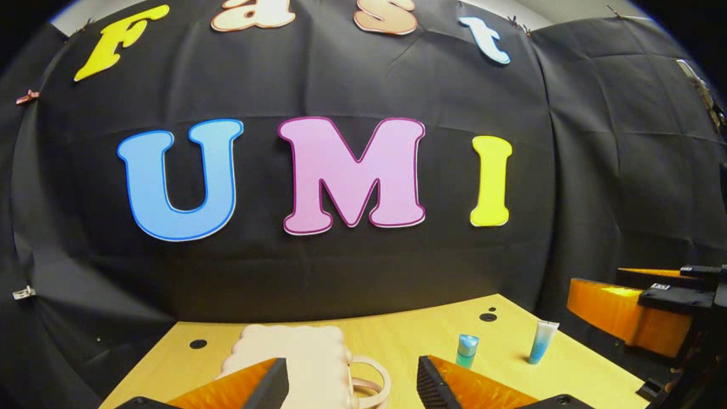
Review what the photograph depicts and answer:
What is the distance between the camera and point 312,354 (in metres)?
0.381

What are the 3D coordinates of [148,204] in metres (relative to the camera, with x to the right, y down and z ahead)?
(-0.508, -0.020, 0.501)

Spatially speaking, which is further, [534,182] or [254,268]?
[534,182]

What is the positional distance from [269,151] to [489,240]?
2.252ft

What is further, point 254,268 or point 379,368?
point 254,268

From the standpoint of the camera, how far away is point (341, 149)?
0.618 meters

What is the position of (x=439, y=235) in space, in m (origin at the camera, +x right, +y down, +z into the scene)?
(0.208, 0.093, 0.729)

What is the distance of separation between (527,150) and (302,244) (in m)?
0.800

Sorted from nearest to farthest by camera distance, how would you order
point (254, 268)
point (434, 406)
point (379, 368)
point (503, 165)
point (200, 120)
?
point (434, 406) → point (379, 368) → point (200, 120) → point (254, 268) → point (503, 165)

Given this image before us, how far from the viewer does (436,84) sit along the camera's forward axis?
0.693 meters

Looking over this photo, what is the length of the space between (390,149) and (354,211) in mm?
192

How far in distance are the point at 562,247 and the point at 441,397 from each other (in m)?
1.060

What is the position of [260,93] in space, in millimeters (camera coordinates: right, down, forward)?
(-236, -304, 562)

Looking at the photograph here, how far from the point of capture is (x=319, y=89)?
0.599 meters

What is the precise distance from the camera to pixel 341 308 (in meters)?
0.727

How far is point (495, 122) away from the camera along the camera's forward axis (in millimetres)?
760

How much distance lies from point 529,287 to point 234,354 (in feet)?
3.299

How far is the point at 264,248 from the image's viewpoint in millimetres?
616

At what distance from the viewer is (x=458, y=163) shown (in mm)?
723

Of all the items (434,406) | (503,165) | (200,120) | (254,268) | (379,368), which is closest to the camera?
(434,406)

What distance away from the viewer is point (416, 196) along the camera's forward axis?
68.7 centimetres

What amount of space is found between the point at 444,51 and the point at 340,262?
78.3 centimetres

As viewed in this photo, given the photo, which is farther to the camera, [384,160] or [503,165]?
[503,165]
